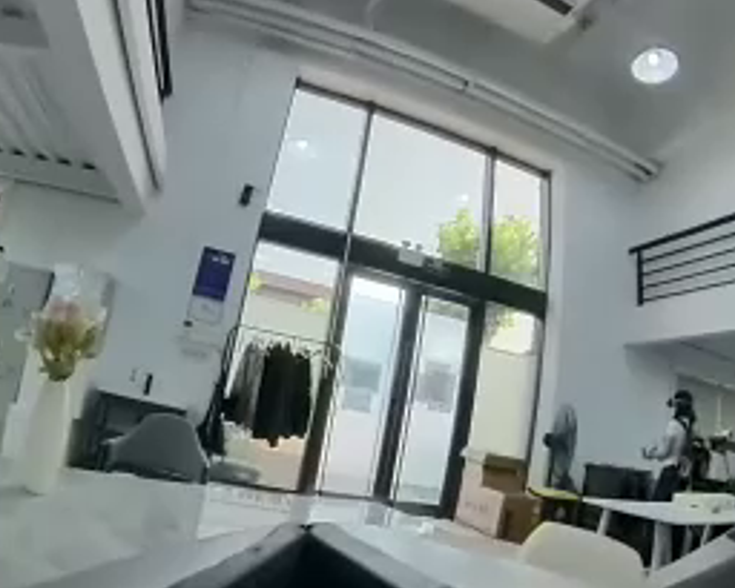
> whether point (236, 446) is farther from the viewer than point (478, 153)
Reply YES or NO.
NO
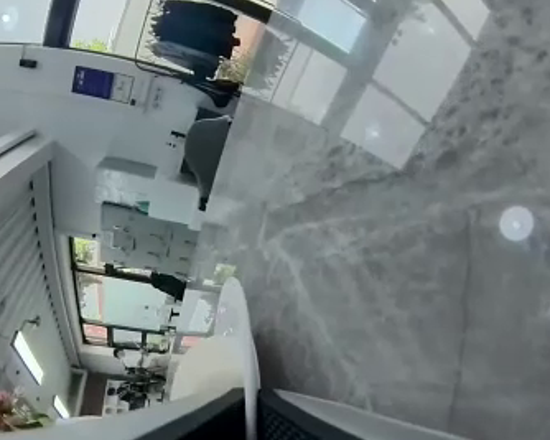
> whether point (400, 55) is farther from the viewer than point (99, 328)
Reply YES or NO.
NO
